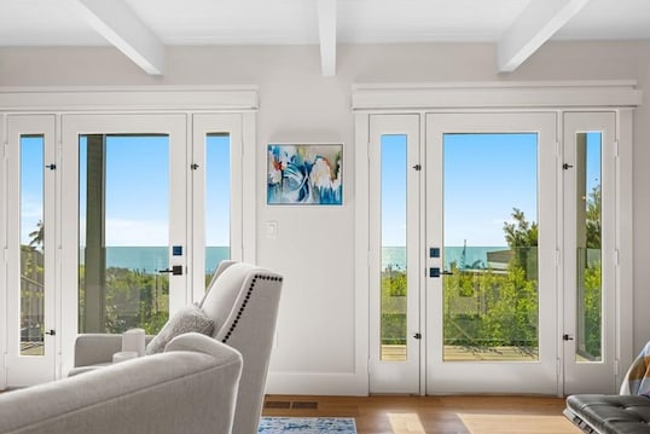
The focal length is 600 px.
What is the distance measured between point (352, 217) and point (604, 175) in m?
1.79

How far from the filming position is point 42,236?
14.2ft

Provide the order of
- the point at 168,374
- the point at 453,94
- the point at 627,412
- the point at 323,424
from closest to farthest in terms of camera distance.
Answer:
the point at 168,374 → the point at 627,412 → the point at 323,424 → the point at 453,94

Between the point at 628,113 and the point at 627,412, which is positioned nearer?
the point at 627,412

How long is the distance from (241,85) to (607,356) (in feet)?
10.4

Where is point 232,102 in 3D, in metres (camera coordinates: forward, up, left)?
(4.23, 0.81, 0.65)

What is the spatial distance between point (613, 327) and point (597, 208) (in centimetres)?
83

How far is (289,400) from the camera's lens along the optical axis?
4065mm

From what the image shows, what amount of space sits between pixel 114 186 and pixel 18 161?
0.73 m

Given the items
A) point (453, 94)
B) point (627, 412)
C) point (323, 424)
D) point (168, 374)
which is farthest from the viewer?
point (453, 94)

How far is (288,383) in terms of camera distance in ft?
13.9

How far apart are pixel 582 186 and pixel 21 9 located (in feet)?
12.6

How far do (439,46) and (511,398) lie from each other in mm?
2493

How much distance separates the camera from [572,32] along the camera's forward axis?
406 centimetres

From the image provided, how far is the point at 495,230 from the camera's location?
4323 mm

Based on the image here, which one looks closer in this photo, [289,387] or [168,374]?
[168,374]

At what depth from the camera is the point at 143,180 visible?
14.2 ft

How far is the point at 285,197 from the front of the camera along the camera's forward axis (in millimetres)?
4240

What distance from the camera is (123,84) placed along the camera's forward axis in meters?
4.30

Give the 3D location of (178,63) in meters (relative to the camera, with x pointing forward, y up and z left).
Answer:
(4.29, 1.10, 1.05)

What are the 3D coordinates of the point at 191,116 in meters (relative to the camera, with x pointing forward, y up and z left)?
(4.29, 0.72, 0.96)

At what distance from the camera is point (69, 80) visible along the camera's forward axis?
14.1ft

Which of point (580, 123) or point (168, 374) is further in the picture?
point (580, 123)
